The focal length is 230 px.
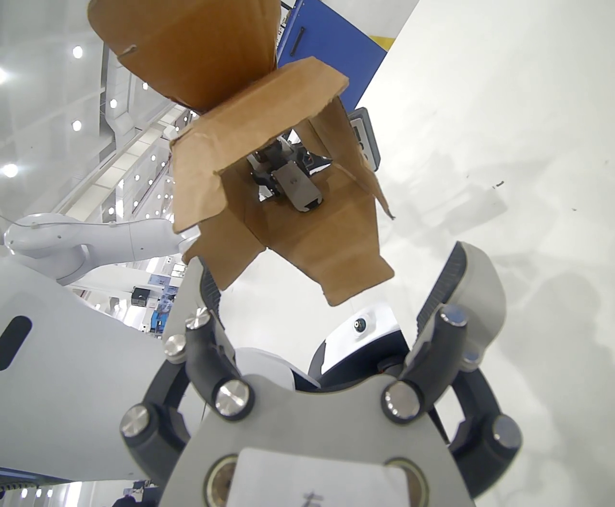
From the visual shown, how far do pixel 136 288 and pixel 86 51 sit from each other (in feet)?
15.75

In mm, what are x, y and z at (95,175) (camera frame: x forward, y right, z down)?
(4632, -4704, -1428)

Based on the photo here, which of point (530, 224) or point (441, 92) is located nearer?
point (530, 224)

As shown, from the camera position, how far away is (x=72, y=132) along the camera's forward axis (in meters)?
3.88

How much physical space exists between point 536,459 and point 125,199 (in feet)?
23.14

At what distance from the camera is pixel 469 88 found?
0.32 meters

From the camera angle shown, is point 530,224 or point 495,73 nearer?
point 530,224

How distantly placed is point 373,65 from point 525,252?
1.46 m

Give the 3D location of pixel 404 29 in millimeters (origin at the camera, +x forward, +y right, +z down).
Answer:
(513, 207, -491)

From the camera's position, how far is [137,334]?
0.37 meters

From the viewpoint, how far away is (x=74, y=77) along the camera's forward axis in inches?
137.74

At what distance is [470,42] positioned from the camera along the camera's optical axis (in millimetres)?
340

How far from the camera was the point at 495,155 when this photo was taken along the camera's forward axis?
27.0 centimetres

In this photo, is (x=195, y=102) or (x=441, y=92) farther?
(x=441, y=92)

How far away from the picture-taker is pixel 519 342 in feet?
0.67

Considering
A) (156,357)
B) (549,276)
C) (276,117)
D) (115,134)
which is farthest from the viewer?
(115,134)

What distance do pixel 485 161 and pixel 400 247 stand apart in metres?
0.15

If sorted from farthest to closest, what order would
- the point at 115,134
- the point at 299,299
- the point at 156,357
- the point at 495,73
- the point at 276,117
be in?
the point at 115,134, the point at 299,299, the point at 156,357, the point at 495,73, the point at 276,117

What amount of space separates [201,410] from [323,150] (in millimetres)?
414

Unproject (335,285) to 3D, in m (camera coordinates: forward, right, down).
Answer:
(0.132, 0.013, 0.025)

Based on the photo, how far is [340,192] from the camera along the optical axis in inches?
6.56

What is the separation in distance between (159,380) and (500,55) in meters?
0.48

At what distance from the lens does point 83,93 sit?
3816 millimetres
